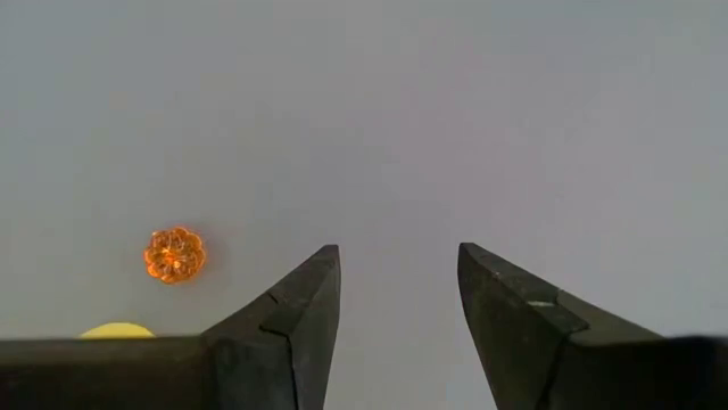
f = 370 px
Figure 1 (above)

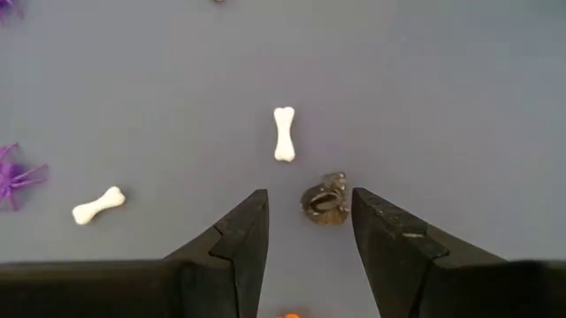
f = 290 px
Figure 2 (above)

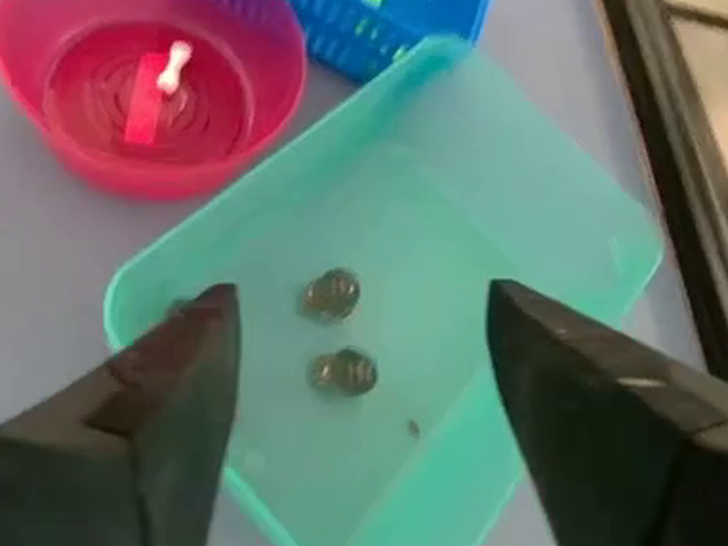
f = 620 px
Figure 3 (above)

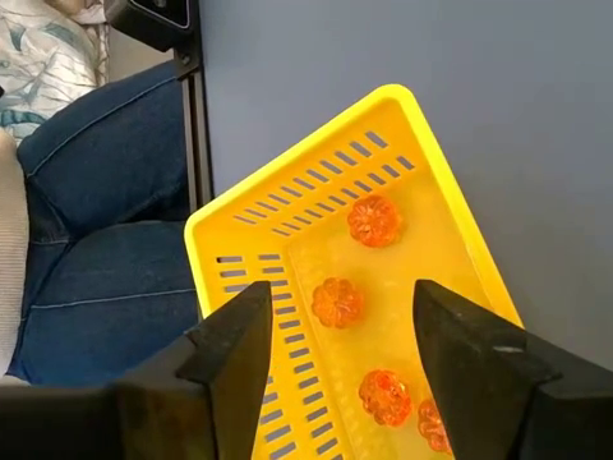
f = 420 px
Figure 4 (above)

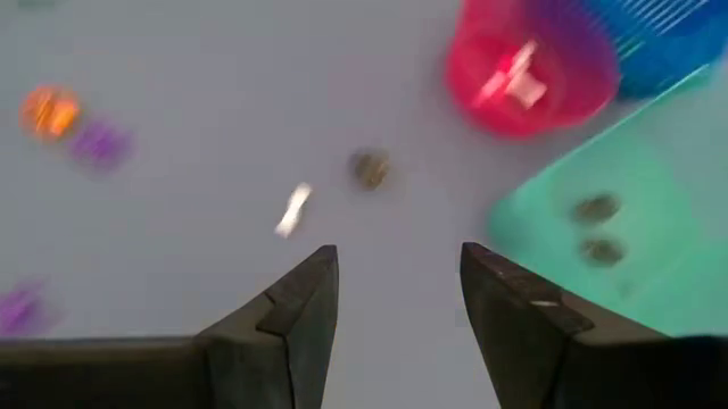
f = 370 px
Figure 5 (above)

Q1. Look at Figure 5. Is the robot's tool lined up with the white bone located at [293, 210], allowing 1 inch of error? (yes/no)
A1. no

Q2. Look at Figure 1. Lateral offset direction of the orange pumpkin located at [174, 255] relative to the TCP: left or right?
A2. left

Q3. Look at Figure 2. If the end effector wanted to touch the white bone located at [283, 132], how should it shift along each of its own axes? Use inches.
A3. left by 0.4 inches, up by 0.8 inches and forward by 1.3 inches

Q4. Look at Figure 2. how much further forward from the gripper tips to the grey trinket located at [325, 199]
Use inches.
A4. 0.5 inches

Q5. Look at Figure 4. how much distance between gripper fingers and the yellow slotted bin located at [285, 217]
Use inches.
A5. 3.6 inches

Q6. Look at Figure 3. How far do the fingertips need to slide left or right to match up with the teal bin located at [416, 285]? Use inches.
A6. right by 1.6 inches

